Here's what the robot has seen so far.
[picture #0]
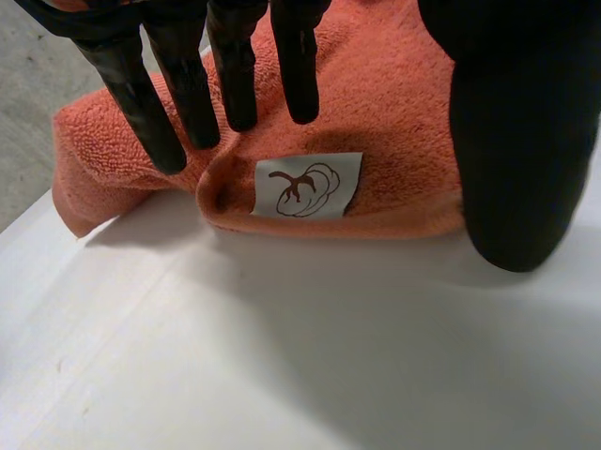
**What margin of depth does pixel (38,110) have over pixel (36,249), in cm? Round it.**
24 cm

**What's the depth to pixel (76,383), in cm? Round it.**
16 cm

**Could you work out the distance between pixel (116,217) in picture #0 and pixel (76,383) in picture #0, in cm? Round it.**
14 cm

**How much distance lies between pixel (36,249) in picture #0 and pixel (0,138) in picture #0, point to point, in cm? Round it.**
33 cm

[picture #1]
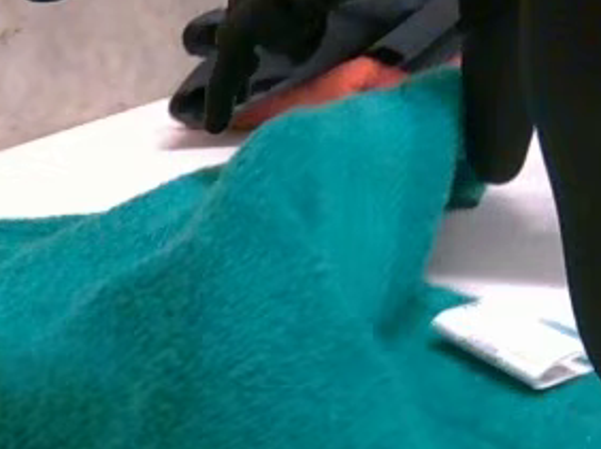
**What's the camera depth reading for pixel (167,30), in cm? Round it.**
99 cm

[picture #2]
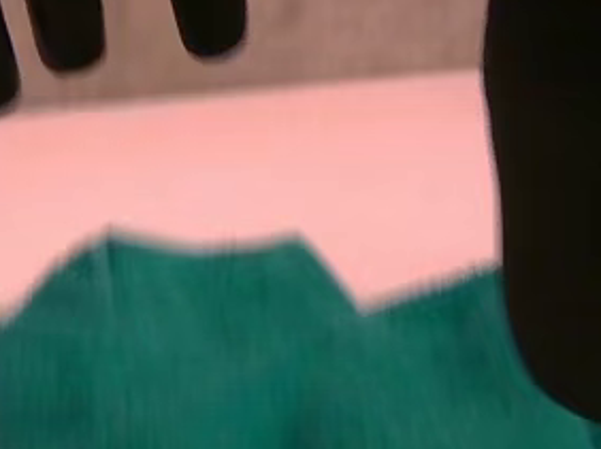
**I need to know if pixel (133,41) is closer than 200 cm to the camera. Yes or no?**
yes

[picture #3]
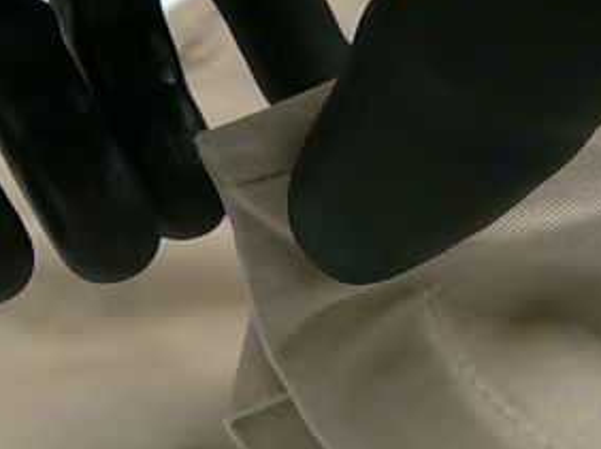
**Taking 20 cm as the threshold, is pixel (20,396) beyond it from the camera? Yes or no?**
yes

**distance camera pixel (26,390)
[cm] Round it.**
33 cm

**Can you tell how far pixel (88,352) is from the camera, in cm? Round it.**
33 cm

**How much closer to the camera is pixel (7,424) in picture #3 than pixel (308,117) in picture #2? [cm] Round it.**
41 cm

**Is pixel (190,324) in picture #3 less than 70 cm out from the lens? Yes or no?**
yes

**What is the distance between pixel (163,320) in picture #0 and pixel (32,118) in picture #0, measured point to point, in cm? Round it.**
59 cm

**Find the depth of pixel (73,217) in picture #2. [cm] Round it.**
48 cm

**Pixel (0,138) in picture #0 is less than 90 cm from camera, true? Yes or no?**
yes

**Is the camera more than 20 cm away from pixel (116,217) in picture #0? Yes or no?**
yes

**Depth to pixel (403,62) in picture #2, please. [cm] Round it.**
89 cm

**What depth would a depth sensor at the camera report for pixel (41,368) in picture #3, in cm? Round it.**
34 cm

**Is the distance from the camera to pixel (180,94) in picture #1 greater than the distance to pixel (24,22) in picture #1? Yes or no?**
no

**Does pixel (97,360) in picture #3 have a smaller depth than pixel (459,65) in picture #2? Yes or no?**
yes

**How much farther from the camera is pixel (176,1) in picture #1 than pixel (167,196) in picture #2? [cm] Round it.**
48 cm

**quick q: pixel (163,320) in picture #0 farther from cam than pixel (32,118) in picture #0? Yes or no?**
no

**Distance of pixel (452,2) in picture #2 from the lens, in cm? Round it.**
90 cm

